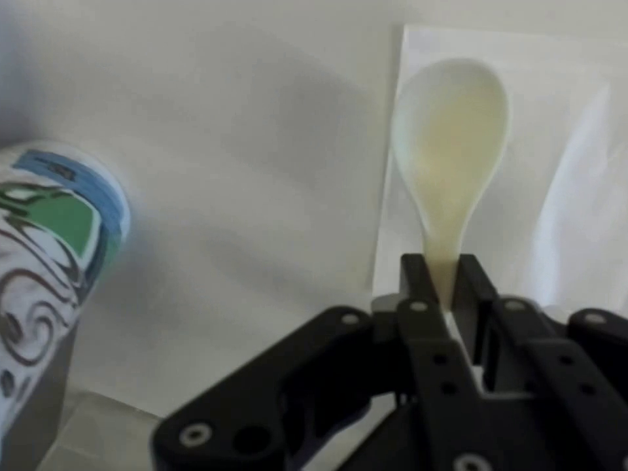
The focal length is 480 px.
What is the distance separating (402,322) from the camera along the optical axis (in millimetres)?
119

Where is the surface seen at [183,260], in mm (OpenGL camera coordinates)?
(-61, -12, -230)

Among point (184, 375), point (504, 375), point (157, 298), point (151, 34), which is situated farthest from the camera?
point (184, 375)

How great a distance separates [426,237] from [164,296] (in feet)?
0.46

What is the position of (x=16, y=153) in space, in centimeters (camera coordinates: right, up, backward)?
(-10.7, 3.0, -18.2)

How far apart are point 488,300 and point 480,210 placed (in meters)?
0.08

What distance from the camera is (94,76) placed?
19.2cm

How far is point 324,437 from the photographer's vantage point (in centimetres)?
11.3

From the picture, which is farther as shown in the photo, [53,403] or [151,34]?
[53,403]

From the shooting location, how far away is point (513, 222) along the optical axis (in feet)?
0.67

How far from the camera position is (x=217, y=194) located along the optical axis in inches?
8.35

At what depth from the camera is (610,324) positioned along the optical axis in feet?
0.37

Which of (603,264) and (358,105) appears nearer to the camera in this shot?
(358,105)

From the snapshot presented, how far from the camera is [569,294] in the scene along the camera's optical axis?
0.22 m

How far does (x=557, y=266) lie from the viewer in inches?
8.42

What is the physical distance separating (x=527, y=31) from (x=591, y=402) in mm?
139

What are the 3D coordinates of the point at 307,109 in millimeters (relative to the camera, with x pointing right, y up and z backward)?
(-2, 50, -190)

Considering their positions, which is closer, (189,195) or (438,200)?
(438,200)

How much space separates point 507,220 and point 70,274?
0.562 feet

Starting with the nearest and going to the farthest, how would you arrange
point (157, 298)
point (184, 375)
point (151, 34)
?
point (151, 34) → point (157, 298) → point (184, 375)

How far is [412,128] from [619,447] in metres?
0.10

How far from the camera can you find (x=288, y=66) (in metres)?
0.18

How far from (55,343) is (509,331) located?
0.14 metres
